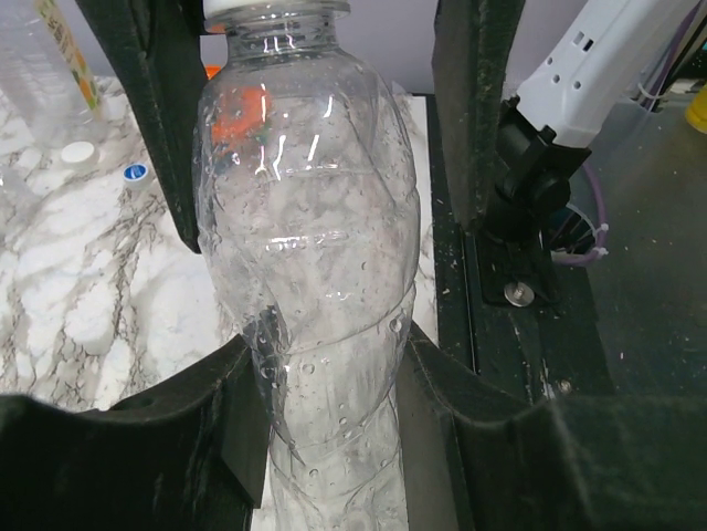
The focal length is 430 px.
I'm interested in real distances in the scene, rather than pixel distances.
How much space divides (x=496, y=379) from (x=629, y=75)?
26.6cm

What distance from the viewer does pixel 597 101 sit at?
32.7 cm

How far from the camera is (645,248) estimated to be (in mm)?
482

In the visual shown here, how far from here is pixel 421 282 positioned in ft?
1.466

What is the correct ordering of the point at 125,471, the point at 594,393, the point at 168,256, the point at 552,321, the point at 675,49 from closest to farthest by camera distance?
the point at 125,471
the point at 594,393
the point at 552,321
the point at 168,256
the point at 675,49

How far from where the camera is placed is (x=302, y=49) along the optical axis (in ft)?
0.294

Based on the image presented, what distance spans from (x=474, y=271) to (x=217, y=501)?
410mm

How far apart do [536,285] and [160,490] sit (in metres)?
0.439

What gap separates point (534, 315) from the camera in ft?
1.402

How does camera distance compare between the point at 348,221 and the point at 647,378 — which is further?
the point at 647,378

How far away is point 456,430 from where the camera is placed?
0.061 meters

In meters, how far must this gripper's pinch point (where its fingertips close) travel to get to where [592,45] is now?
0.299

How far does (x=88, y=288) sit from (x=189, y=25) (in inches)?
15.23

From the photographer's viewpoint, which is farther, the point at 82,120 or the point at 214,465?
the point at 82,120

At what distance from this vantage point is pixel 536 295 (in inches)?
17.28

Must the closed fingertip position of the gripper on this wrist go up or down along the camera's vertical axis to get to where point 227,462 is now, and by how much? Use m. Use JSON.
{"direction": "down", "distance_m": 0.021}

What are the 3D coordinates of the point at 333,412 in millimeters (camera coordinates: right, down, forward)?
(-5, 33, 101)

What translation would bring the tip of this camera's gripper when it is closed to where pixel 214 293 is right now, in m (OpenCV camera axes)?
(-0.135, 0.004, 0.281)

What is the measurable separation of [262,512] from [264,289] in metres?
0.300

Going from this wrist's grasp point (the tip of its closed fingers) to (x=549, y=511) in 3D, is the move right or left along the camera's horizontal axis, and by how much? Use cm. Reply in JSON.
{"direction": "right", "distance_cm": 2.4}

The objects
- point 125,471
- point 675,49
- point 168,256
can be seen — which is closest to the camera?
point 125,471

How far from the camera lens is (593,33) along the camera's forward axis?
307 mm

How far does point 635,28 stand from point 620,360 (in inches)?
11.02

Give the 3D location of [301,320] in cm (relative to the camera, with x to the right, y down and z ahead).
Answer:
(-1.2, 1.0, 9.1)

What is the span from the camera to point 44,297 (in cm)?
42.1

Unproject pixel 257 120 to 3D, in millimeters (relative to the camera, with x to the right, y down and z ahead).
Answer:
(-20, -31, 88)
